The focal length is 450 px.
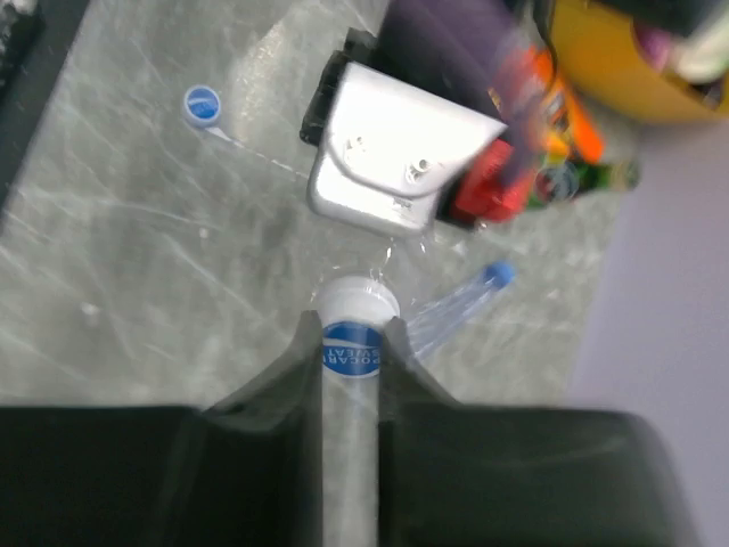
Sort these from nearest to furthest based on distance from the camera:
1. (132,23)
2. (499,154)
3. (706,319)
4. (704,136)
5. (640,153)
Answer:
1. (499,154)
2. (132,23)
3. (706,319)
4. (704,136)
5. (640,153)

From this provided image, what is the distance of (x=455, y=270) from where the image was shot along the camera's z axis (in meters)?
0.546

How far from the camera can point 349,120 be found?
0.136 m

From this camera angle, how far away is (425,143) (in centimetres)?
14.0

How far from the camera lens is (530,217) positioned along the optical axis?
604mm

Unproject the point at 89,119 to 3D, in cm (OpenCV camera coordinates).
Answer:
(-21.7, -11.6, 33.9)

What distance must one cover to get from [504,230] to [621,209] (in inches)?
10.52

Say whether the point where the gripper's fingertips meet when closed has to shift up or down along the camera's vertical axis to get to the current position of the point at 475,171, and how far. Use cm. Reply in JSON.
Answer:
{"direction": "up", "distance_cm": 4.8}

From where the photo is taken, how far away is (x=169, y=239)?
37.8cm

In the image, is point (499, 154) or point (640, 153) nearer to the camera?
point (499, 154)

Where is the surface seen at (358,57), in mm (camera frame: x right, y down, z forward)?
(-7, -100, 209)

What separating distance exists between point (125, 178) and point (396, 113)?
0.987 feet

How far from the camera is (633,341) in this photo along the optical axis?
643mm

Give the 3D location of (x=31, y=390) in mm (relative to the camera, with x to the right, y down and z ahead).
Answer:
(-262, 92, 340)

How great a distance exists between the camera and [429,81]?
192 mm

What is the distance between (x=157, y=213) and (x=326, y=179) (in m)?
0.285

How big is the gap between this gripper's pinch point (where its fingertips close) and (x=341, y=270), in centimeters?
31.8

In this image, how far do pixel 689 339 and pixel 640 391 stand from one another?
95mm

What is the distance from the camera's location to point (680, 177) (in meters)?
0.660

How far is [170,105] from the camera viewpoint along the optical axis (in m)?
0.367

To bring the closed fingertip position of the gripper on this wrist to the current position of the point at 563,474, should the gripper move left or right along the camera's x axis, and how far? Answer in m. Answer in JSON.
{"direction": "right", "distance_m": 0.018}

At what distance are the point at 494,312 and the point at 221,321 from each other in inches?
13.79

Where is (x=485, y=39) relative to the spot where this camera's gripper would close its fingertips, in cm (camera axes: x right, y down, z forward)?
(5.2, -11.4, 3.3)

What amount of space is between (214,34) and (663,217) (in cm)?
64.7

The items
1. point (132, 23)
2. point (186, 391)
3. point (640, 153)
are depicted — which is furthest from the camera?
point (640, 153)

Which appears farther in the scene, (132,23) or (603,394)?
(603,394)

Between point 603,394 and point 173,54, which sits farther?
point 603,394
